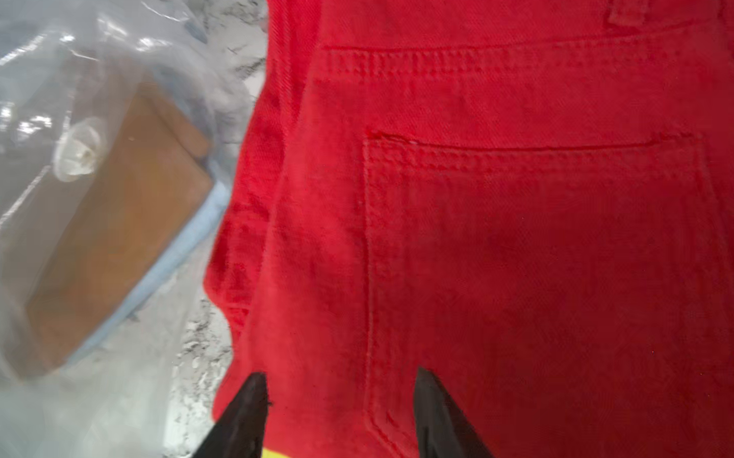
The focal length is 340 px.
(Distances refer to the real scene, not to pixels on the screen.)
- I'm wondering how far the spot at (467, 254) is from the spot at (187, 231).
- 26.8 cm
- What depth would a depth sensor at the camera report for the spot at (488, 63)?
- 13.3 cm
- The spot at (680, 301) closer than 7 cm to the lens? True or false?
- False
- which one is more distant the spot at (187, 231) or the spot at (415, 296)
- The spot at (187, 231)
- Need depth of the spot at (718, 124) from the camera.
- 11.9 cm
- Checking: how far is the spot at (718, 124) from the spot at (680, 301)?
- 5.6 cm
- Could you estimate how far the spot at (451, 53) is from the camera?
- 13.6 cm
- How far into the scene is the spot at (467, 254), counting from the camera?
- 12.9 cm
